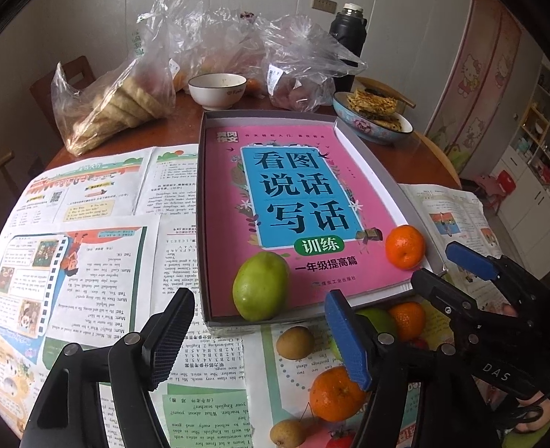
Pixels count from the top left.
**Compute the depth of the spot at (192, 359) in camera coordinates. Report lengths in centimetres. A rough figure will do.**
approx. 14 cm

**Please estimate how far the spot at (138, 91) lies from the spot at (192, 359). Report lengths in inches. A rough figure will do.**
approx. 16 in

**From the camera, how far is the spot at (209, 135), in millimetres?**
approx. 311 mm

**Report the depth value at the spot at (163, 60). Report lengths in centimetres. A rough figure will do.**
approx. 29 cm

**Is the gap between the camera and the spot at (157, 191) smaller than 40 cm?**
yes

